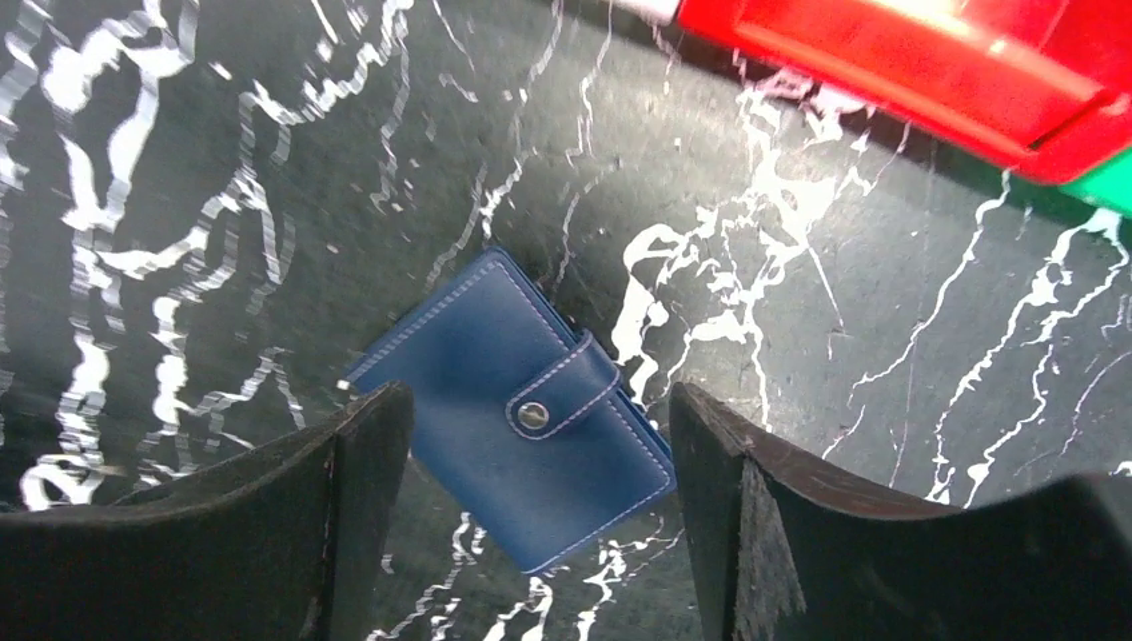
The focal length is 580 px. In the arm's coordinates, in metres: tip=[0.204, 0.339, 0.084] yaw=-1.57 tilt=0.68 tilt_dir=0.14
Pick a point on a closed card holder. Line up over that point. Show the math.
Closed card holder: at (521, 407)
Going straight down, the gripper lands at: (556, 352)
Error right in the picture ≈ -0.012 m
Error up in the picture ≈ -0.018 m
Picture right, in the arm's axes = (cos(yaw), sin(yaw)) = (cos(-1.57), sin(-1.57)) = (0.001, -1.000)
Picture up, in the arm's axes = (-sin(yaw), cos(yaw)) = (1.000, 0.001)
Move = error right * picture right + error up * picture up = -0.012 * (0.001, -1.000) + (-0.018) * (1.000, 0.001) = (-0.018, 0.012) m
Target = tip + move = (0.204, 0.339) + (-0.018, 0.012) = (0.186, 0.351) m
Length of the move = sqrt((-0.018)^2 + 0.012^2) = 0.022 m
Lined up before the move (within 0.02 m)? 0.022 >= 0.02, so no
